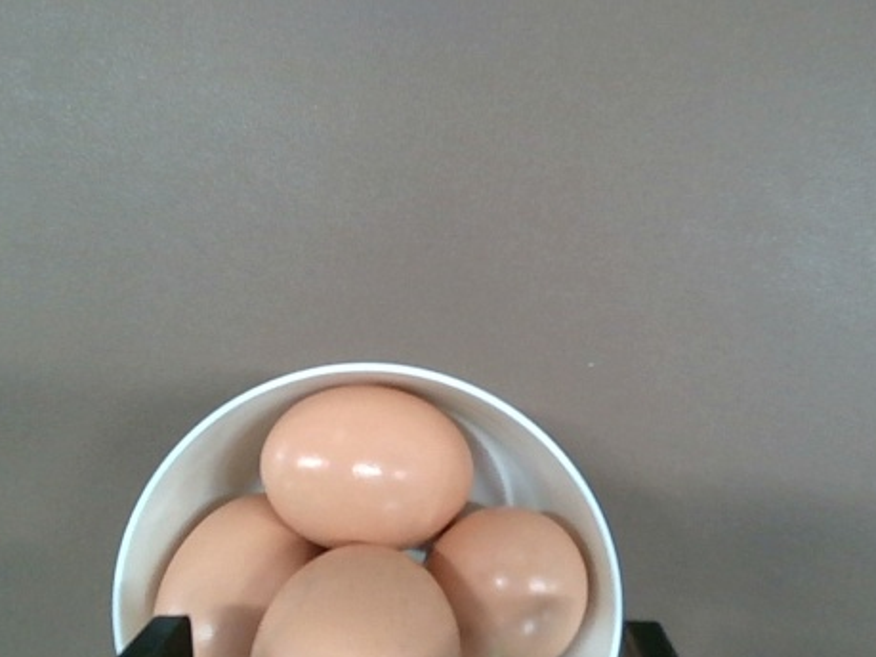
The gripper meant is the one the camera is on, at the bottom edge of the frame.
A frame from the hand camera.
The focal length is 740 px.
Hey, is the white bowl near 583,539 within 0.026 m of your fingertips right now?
no
